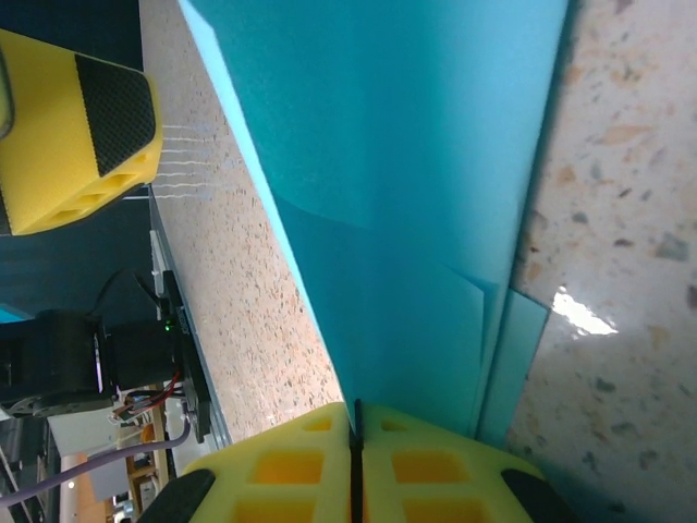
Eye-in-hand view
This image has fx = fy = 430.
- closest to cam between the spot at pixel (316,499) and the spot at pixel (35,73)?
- The spot at pixel (316,499).
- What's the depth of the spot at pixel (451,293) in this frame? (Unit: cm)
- 7.3 centimetres.
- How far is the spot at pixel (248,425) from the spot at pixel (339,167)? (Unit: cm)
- 20.9 centimetres.
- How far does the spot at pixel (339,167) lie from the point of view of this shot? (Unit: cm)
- 7.1 centimetres.
